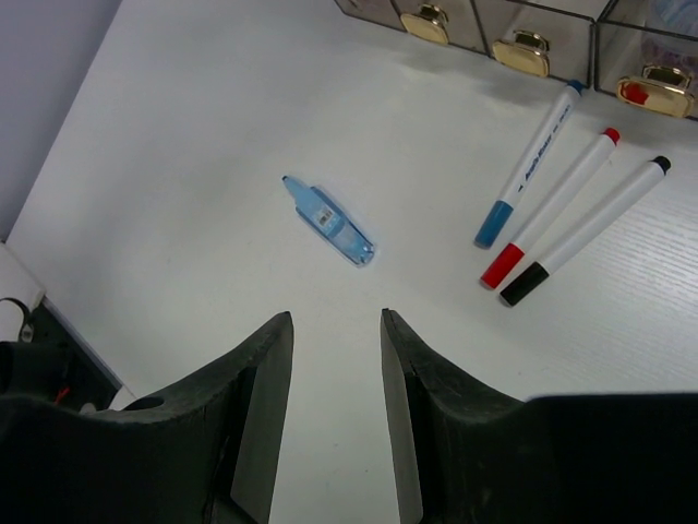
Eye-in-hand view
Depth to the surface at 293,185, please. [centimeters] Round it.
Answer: 38 cm
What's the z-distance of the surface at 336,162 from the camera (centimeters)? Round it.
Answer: 37 cm
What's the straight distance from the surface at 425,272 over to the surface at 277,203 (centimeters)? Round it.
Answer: 16 cm
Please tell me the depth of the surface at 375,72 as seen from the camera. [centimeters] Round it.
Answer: 37 cm
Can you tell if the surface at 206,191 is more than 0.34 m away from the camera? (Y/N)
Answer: Y
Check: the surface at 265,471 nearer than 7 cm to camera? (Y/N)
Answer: N
